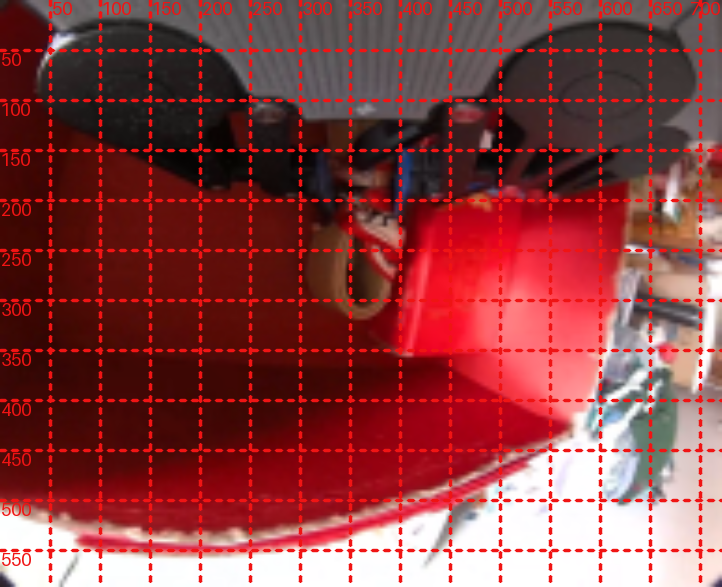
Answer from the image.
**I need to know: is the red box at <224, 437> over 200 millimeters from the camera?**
no

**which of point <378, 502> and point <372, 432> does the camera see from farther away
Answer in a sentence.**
Between point <378, 502> and point <372, 432>, the more distant from the lens is point <372, 432>.

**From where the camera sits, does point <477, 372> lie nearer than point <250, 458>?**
no

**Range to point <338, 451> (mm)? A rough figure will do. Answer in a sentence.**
Point <338, 451> lies at roughly 129 millimeters from the camera.

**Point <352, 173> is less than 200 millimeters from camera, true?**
yes

